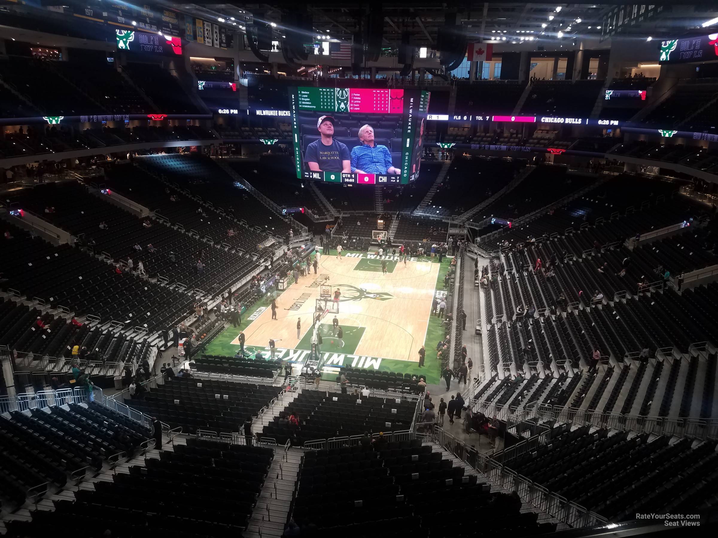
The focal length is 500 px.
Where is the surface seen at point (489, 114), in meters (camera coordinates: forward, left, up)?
(41.62, -10.80, 12.73)

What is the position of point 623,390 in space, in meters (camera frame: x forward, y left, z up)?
(14.60, -7.66, -3.52)

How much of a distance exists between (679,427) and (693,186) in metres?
24.3

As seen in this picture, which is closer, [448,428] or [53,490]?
[53,490]

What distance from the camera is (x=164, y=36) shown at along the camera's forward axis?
37188 mm

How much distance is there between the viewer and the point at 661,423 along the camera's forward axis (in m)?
11.8

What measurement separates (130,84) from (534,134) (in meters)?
32.8

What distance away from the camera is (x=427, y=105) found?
24.0 m

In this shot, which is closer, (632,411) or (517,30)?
(632,411)

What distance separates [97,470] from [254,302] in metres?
15.9

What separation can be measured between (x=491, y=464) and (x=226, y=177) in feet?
115

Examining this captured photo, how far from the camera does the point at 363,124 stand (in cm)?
2325

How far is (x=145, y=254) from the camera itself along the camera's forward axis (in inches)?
1001

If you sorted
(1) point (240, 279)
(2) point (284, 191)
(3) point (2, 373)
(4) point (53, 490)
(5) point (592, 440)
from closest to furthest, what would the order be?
(4) point (53, 490)
(5) point (592, 440)
(3) point (2, 373)
(1) point (240, 279)
(2) point (284, 191)

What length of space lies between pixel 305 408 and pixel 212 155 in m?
36.0

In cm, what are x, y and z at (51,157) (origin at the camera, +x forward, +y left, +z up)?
(2719, 1661, 604)

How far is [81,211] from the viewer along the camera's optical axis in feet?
86.0

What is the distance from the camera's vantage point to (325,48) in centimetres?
3388

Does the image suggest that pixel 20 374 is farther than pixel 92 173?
No

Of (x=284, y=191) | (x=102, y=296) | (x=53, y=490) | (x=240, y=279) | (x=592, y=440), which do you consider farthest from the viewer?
(x=284, y=191)

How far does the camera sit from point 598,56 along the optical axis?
42312 mm

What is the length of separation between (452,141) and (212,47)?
74.0 feet

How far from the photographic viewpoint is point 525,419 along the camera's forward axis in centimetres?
1380
